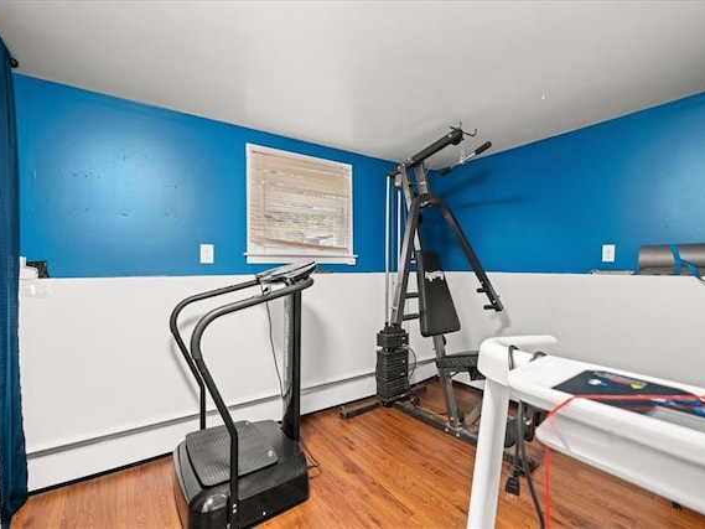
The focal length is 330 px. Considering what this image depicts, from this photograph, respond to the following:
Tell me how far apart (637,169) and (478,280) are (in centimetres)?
126

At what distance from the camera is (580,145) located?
7.72 ft

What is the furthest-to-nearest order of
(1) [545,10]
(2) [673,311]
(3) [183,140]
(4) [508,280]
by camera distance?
(4) [508,280]
(3) [183,140]
(2) [673,311]
(1) [545,10]

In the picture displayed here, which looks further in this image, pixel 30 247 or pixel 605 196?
pixel 605 196

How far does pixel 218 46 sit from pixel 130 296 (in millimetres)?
1381

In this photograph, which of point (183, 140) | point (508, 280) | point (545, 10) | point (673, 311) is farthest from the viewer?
point (508, 280)

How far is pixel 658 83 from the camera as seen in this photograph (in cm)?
173

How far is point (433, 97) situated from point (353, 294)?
60.7 inches

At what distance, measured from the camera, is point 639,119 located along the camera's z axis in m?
2.05

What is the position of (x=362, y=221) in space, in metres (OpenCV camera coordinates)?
(0.10, -0.39, 2.97)

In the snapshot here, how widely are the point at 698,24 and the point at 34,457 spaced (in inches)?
141

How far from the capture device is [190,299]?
67.5 inches

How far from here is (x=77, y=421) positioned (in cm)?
177

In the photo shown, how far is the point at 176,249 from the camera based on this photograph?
2.13m

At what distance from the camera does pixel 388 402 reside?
2.46 metres

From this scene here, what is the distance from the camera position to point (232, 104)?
2.06m

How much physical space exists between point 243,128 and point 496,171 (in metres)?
2.14

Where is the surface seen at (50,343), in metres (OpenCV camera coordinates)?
(-1.52, 0.40, 1.71)

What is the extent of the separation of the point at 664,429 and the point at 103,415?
2.32 metres

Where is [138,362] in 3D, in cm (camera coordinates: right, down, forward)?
(-121, 55, 191)

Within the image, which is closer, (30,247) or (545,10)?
(545,10)

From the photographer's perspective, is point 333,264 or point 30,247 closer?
point 30,247

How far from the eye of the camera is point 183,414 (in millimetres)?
2039
